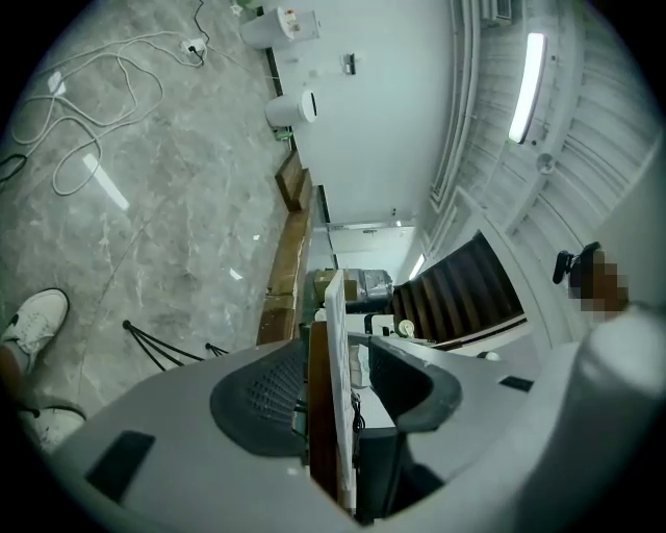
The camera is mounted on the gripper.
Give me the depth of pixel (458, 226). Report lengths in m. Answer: 2.28 m
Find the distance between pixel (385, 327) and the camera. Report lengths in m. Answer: 1.87 m
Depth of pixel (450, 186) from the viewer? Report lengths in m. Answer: 2.17 m
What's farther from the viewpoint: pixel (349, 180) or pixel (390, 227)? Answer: pixel (390, 227)
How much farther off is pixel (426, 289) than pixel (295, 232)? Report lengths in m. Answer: 0.79 m
